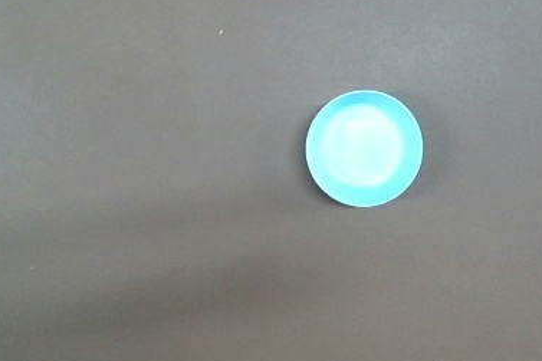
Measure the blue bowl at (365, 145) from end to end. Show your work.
Actual size ≈ 12.0 cm
Edges: (364, 91), (364, 206)
Size in pixels = 206 − 91 = 115 px
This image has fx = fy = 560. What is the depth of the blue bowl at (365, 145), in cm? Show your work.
Distance from the camera = focal length × actual size ÷ size in pixels = 560 × 12.0 ÷ 115 = 58.4 cm
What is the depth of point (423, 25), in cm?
59.1
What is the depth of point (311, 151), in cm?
58.5
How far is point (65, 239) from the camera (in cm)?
63.0
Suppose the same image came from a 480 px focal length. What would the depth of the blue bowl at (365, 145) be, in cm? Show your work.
Distance from the camera = focal length × actual size ÷ size in pixels = 480 × 12.0 ÷ 115 = 50.1 cm
